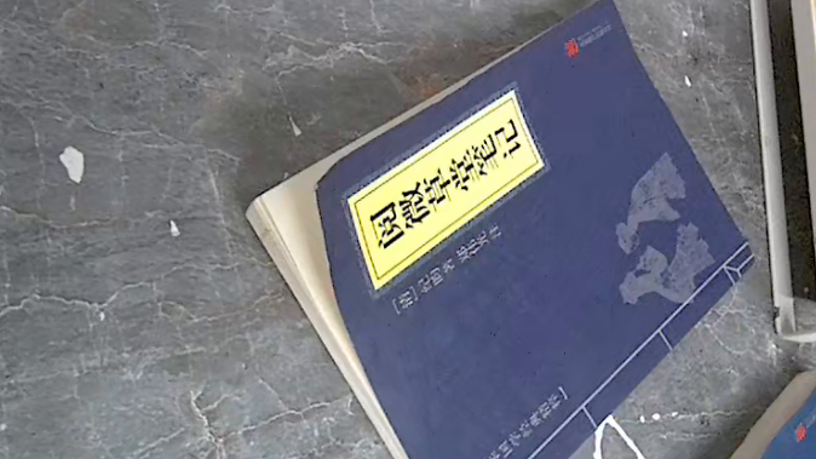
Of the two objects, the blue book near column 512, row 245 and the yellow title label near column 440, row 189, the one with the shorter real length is the yellow title label.
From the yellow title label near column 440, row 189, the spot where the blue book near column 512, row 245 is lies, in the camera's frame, 2.6 centimetres to the right, 1.8 centimetres down and 1.8 centimetres forward.
